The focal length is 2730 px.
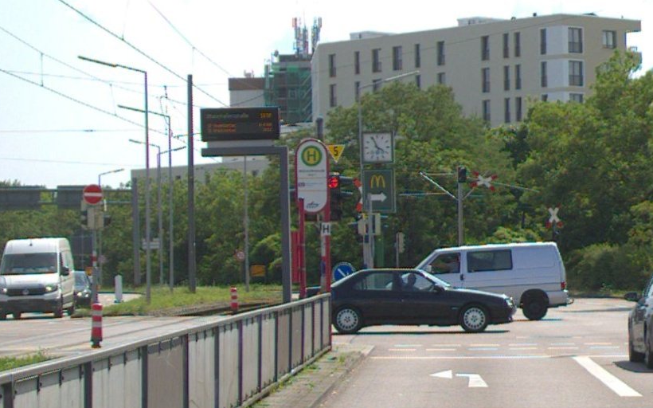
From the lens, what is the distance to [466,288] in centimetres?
5709

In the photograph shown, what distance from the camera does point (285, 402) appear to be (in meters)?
25.3

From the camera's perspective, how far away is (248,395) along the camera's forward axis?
2313 cm

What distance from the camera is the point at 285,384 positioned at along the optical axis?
2800 centimetres

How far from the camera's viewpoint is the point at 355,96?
48058 mm

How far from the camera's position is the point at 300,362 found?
29.9 m

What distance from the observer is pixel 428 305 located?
5710 cm

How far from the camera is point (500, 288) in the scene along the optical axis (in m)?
57.0
